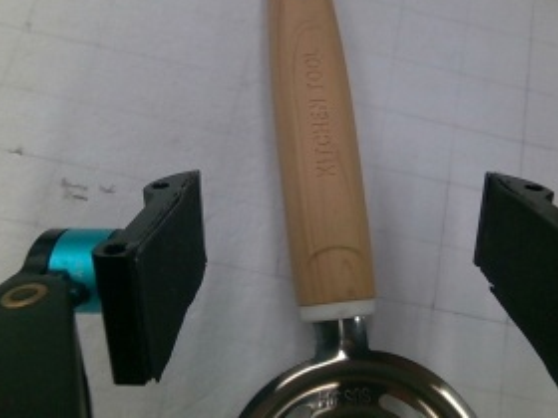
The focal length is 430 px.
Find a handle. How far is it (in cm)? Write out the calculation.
Position in the image: (311, 98)
Opposite edges: (277, 133), (352, 124)
Span in the image = sqrt((352 - 277)^2 + (133 - 124)^2) = 76 px
Physical span ≈ 2.1 cm
Distance from the camera = focal length * physical span / span in the image = 430 * 2.1 / 76 = 11.9 cm
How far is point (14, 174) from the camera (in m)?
0.13
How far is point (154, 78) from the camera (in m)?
0.14
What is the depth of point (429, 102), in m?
0.14
